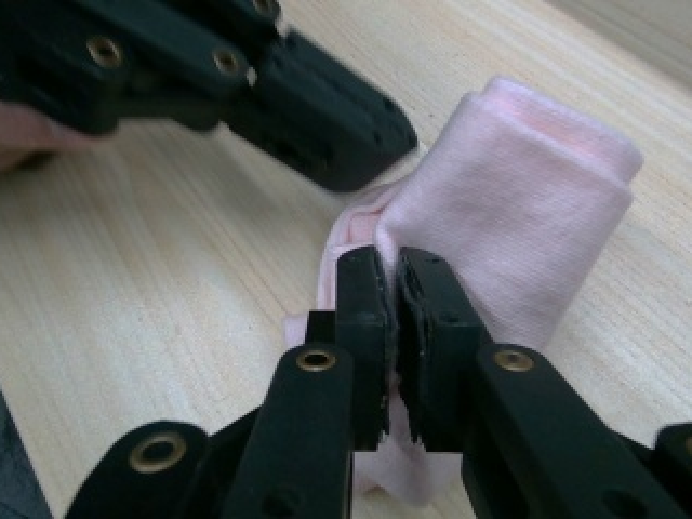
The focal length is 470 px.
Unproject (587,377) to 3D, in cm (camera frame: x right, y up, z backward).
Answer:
(5.9, -2.9, -11.5)

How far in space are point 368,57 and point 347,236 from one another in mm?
86

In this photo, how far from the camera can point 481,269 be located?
0.086m

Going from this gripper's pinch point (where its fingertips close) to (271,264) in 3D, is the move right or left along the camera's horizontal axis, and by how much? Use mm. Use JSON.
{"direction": "left", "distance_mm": 31}

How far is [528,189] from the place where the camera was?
0.259 feet

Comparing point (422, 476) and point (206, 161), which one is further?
point (206, 161)

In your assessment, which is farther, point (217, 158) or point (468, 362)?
point (217, 158)

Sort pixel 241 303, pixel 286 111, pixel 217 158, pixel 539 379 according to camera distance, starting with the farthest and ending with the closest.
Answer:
1. pixel 217 158
2. pixel 241 303
3. pixel 286 111
4. pixel 539 379

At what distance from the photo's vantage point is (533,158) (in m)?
0.078

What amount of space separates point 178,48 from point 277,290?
6.9 centimetres

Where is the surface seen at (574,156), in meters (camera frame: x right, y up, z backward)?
(0.037, 0.017, -0.076)

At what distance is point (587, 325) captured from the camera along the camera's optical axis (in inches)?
4.71

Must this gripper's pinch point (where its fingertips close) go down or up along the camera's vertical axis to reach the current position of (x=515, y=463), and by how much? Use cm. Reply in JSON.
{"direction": "down", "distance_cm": 1.7}

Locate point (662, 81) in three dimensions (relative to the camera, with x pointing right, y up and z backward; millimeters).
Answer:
(98, 55, -144)

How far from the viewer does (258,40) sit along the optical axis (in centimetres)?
10.4

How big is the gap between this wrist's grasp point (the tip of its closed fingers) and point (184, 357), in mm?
61

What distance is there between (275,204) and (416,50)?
0.074 m

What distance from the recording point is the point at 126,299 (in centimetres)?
14.0

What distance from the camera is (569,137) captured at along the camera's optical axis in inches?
3.03

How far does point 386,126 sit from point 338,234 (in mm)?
28

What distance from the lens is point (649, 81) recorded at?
0.145m

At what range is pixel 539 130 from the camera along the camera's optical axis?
3.06 inches

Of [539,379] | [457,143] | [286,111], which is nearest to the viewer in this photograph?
[539,379]

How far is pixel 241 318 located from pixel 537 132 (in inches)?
3.58

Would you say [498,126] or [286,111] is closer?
[498,126]

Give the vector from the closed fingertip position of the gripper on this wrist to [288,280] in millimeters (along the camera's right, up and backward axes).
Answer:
(-26, 1, -23)

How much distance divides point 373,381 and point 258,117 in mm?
64
